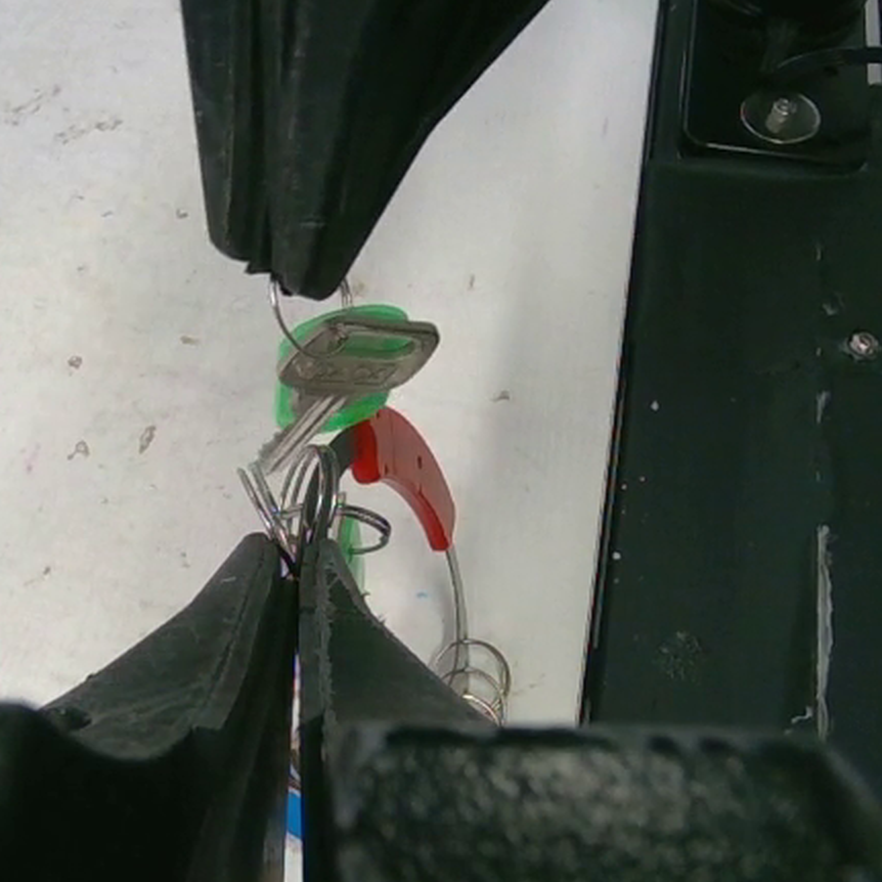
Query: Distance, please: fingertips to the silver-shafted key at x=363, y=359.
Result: 3.5 cm.
